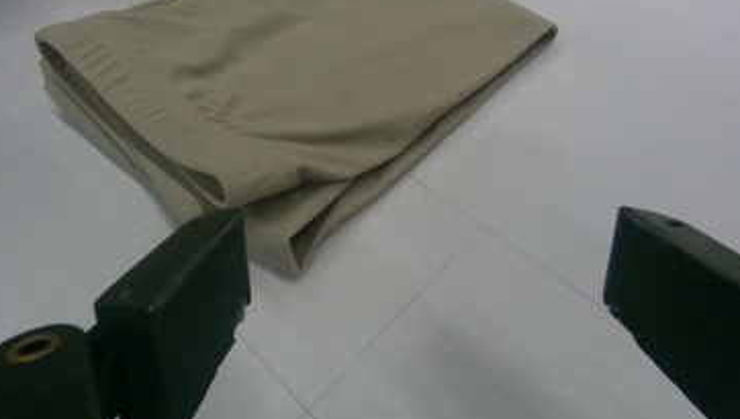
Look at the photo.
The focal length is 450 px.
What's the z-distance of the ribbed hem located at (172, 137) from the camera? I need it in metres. 0.173 m
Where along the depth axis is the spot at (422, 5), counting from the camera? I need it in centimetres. 22.7 cm
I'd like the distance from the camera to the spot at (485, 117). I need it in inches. 8.1 in
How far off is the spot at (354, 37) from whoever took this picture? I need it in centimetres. 22.1 cm
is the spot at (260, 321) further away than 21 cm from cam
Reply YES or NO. NO
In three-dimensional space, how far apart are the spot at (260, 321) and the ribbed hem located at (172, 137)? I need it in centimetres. 7.8 cm
